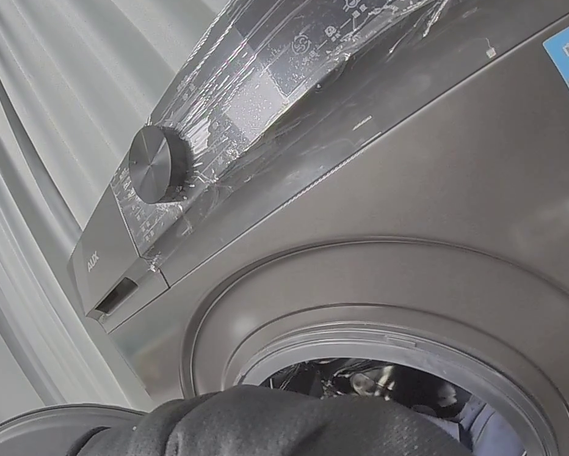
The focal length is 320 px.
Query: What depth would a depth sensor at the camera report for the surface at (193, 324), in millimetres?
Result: About 289 mm.
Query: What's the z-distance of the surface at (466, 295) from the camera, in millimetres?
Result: About 177 mm.
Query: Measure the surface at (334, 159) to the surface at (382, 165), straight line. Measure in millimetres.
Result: About 26 mm.
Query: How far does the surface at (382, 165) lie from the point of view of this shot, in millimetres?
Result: About 171 mm.
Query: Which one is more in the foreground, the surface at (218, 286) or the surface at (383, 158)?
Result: The surface at (383, 158).
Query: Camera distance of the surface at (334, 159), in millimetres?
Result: About 181 mm.
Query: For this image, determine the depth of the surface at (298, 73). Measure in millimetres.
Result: About 167 mm.
